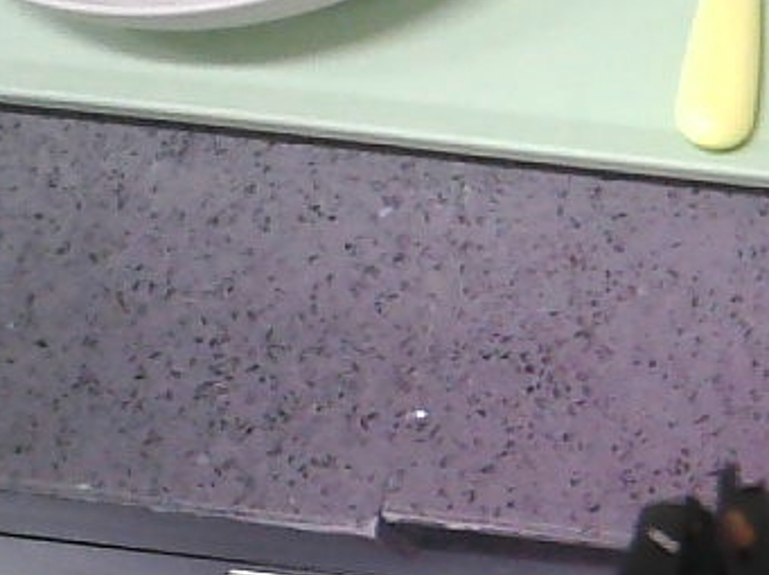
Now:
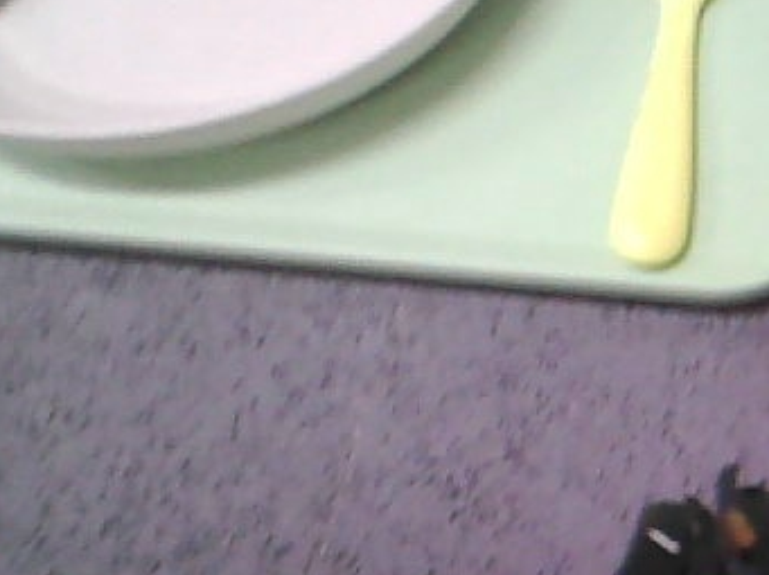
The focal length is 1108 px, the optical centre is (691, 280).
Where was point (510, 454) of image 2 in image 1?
[582, 332]
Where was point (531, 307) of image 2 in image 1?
[598, 186]
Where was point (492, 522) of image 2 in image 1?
[567, 397]
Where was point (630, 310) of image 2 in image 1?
[697, 190]
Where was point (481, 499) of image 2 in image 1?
[555, 375]
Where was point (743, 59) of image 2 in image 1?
out of view
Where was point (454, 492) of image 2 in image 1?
[529, 367]
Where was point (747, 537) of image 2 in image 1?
on the gripper
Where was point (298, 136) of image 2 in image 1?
[361, 4]
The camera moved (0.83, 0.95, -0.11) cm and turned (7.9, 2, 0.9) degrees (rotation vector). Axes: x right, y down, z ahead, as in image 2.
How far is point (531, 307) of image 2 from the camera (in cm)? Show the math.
Match in image 1: (598, 186)
Lens distortion: small
With the camera's turn undone = (598, 186) rotated by (-7.9, -2, -0.9) degrees = (559, 341)
Shift in y = 341 - 307 = 34 px
Pixels from centre = 341 - 280 = 61 px
Depth = (focal length * move down - pixels from centre * move ahead) / shift = (1108 * 0.95 - 61 * (-0.11)) / 34 = (1052.6 - (-6.71)) / 34 = 1059.31 / 34 = 31.2 cm
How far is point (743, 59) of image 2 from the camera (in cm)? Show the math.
Match in image 1: out of view, so can't triangulate
Estimated depth: about 36.2 cm
